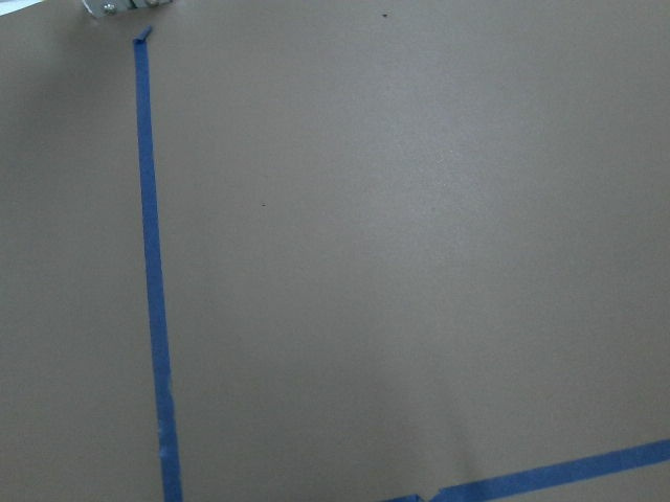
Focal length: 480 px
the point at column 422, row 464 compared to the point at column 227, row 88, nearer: point at column 422, row 464
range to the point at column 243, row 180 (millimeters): 323
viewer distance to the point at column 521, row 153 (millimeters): 317
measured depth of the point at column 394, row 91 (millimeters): 340
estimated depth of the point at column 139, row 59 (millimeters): 364
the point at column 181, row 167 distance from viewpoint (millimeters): 329
